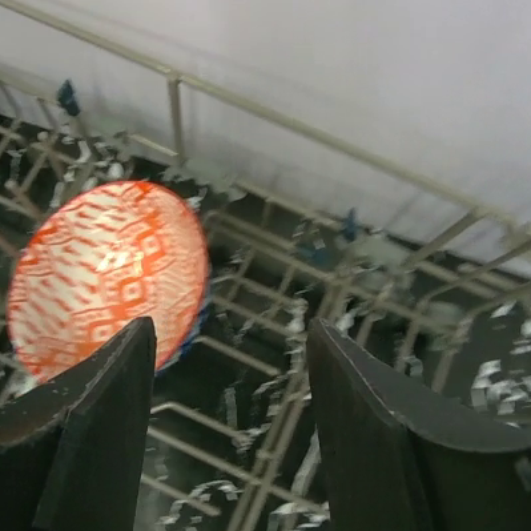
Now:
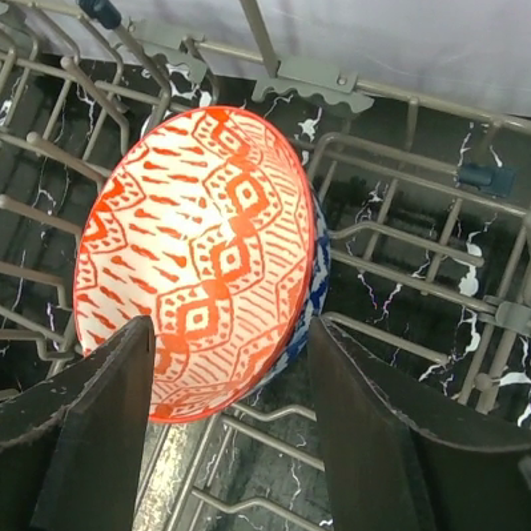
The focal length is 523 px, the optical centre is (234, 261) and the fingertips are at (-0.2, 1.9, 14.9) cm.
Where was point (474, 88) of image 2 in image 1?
[305, 195]
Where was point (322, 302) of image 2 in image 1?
[200, 326]
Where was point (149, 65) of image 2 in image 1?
[86, 141]
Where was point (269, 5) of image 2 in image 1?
[185, 121]
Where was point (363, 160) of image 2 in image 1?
[233, 231]
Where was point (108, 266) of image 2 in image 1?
[37, 286]
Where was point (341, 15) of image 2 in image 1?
[228, 135]
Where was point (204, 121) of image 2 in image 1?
[131, 190]
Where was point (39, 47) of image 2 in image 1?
out of view
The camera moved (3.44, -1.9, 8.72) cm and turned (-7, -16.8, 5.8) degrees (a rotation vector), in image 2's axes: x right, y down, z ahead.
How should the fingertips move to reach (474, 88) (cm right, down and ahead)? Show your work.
Same point in image 1: (305, 195)
Lens distortion: small, but the shift is too small to rely on once the turn is undone
Depth: about 24.4 cm
Right of the camera = (x - centre x) * depth / focal length = (474 - 234) * 24.4 / 523 = 11.2 cm
Down from the camera = (y - centre y) * depth / focal length = (88 - 261) * 24.4 / 523 = -8.1 cm
From the fingertips = (right, down, depth) - fingertips = (11.2, -8.1, 24.4) - (-0.2, 1.9, 14.9) = (11.4, -10.0, 9.5) cm
Between the fingers? no
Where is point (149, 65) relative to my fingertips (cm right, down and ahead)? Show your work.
Same point in image 1: (86, 141)
Lens distortion: small
With the camera's turn undone = (86, 141) rotated by (7, 16.8, -5.8) degrees = (226, 86)
Disparity in x = 226 - 149 = 77 px
Pixels from centre = 226 - 234 = -8 px
Depth = (focal length * move right - pixels from centre * move ahead) / disparity = (523 * 3.44 - (-8) * 8.72) / 77 = (1799.12 - (-69.76)) / 77 = 1868.88 / 77 = 24.3 cm
Right of the camera = (x - centre x) * depth / focal length = (149 - 234) * 24.3 / 523 = -3.9 cm
Down from the camera = (y - centre y) * depth / focal length = (65 - 261) * 24.3 / 523 = -9.1 cm
From the fingertips = (right, down, depth) - fingertips = (-3.9, -9.1, 24.3) - (-0.2, 1.9, 14.9) = (-3.7, -11.0, 9.4) cm
Between the fingers? no
